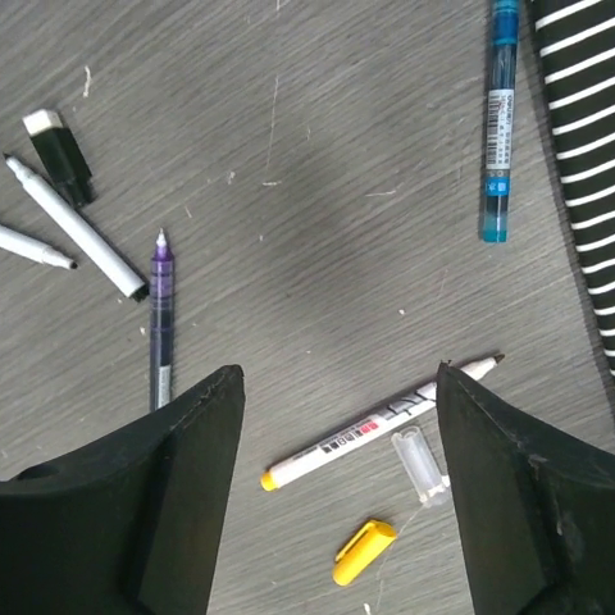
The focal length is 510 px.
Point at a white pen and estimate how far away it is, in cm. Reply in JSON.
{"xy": [86, 237], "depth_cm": 22.5}
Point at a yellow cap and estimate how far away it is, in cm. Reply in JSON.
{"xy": [377, 534], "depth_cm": 25.2}
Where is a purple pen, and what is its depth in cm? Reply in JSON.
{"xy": [163, 256], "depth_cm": 22.5}
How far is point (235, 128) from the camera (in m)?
0.21
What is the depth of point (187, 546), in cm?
9.9
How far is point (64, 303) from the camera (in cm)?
24.2
